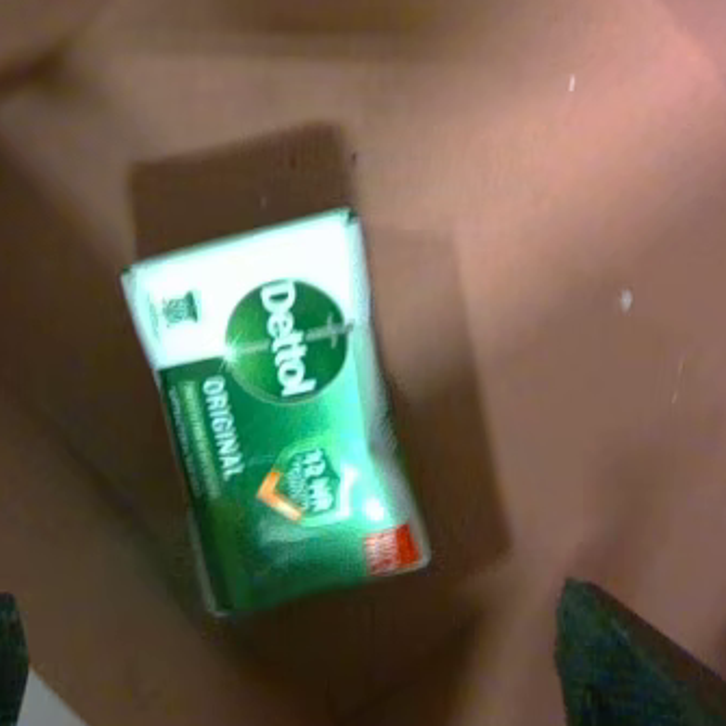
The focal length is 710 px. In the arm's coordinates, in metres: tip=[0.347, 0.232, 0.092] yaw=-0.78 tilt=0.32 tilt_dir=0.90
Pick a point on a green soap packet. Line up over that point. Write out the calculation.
Green soap packet: at (271, 410)
Spot straight below the gripper: (276, 492)
Gap right in the image ≈ -0.001 m
Gap up in the image ≈ 0.020 m
Image right, in the arm's axes = (cos(yaw), sin(yaw)) = (cos(-0.78), sin(-0.78)) = (0.711, -0.703)
Image up, in the arm's axes = (-sin(yaw), cos(yaw)) = (0.703, 0.711)
Move = gap right * image right + gap up * image up = -0.001 * (0.711, -0.703) + 0.020 * (0.703, 0.711) = (0.013, 0.015) m
Goal = tip + move = (0.347, 0.232) + (0.013, 0.015) = (0.360, 0.247) m
Distance to move = sqrt(0.013^2 + 0.015^2) = 0.01985 m
Lined up before moving (within 0.02 m)? 0.01985 < 0.02, so yes
